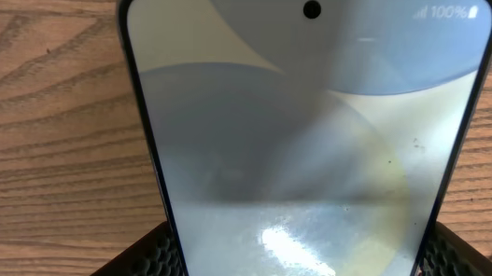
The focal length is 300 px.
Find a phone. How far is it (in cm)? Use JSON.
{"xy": [307, 77], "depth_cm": 6.4}
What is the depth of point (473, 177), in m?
0.156
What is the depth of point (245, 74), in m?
0.063
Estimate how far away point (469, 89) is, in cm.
6.5
